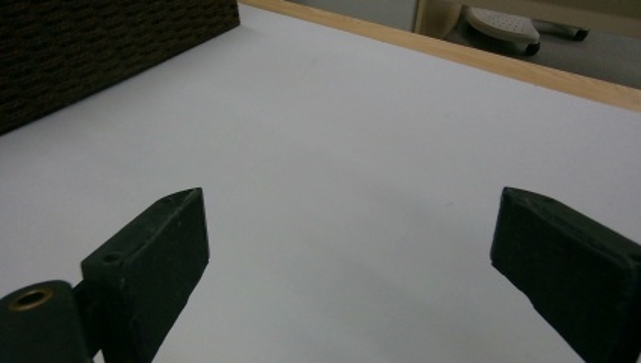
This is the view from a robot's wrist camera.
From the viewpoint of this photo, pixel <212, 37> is 478 millimeters away.
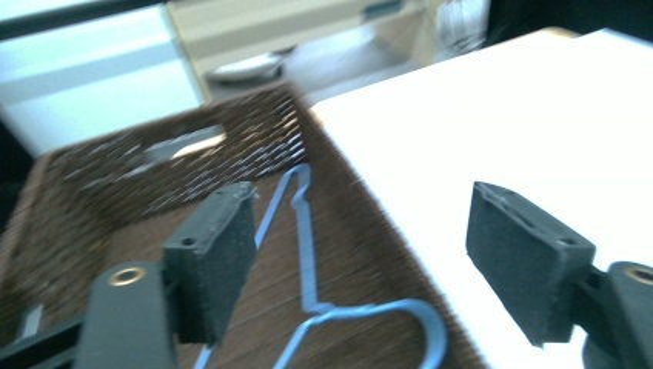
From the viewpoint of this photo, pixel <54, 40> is 1078 millimeters away.
